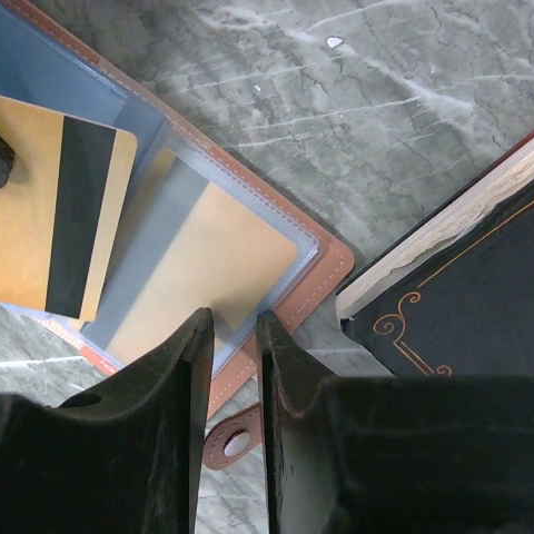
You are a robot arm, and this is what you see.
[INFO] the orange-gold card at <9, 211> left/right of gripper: Left.
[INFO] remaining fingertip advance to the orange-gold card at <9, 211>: 0.012 m.
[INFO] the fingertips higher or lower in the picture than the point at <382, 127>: Lower.
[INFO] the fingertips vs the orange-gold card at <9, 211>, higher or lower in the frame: Lower.
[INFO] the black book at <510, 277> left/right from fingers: 0.072 m to the right.
